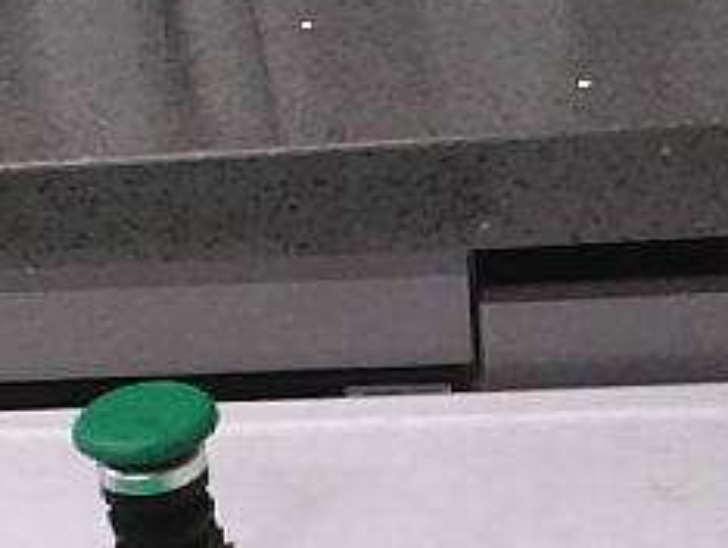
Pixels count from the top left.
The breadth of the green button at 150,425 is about 3.7 centimetres.
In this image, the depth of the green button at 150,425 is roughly 39.6 centimetres.
